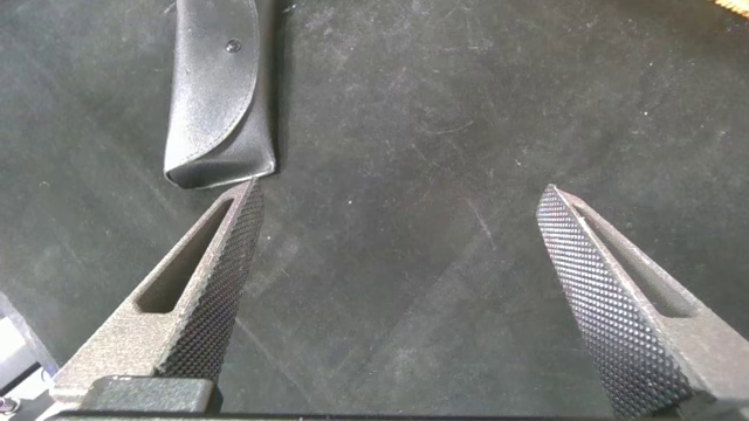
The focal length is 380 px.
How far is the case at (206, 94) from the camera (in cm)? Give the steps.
Actual span ≈ 6.3 cm
Edge pixels: (172, 94), (268, 94)
Span in pixels = 268 - 172 = 96 px
Distance from the camera = focal length * actual span / span in pixels = 380 * 6.3 / 96 = 24.9 cm
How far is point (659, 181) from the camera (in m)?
0.211
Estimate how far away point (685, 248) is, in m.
0.203
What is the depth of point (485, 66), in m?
0.242
